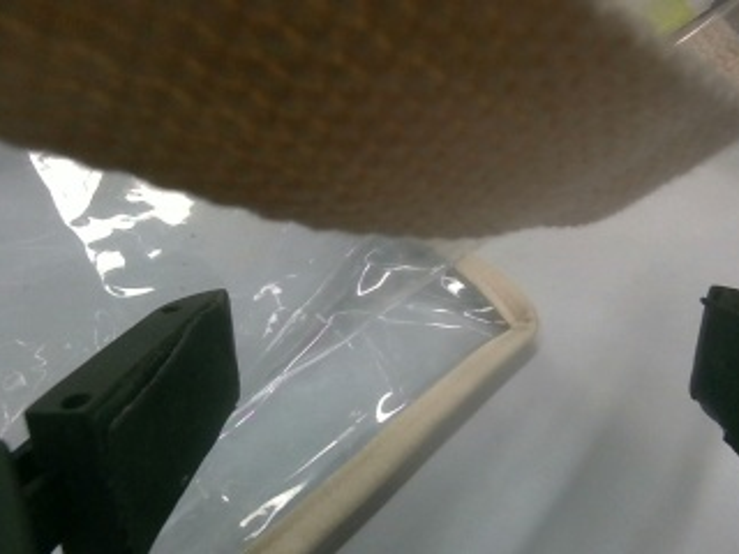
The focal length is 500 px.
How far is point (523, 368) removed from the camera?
0.536 feet

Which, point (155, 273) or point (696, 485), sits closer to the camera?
point (696, 485)

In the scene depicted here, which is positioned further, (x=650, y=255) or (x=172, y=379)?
(x=650, y=255)

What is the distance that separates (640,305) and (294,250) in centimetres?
13.4

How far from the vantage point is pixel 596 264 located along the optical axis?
0.198m

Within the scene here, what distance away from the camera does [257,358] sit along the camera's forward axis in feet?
0.527

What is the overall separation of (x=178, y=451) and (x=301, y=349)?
8.7 cm

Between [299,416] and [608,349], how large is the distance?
108 mm

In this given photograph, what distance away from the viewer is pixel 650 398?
15.8 centimetres

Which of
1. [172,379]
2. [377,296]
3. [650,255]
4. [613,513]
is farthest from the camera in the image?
[650,255]

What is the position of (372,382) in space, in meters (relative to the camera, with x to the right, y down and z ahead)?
(0.001, 0.032, 0.154)

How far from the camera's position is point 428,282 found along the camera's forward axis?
0.176m

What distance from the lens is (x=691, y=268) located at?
0.652 ft

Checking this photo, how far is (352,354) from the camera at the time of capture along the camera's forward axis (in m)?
0.160

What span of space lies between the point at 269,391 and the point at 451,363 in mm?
57

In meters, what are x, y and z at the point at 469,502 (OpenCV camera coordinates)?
(0.027, 0.061, 0.134)

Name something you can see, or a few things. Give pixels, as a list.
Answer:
- webbing strap (386, 114)

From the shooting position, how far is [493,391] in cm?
15.7
